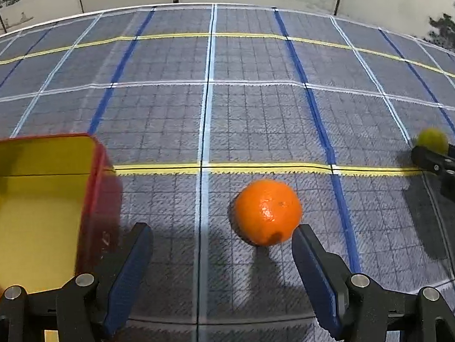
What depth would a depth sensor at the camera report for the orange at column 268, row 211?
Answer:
Roughly 0.144 meters.
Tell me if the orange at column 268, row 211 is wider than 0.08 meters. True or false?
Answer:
False
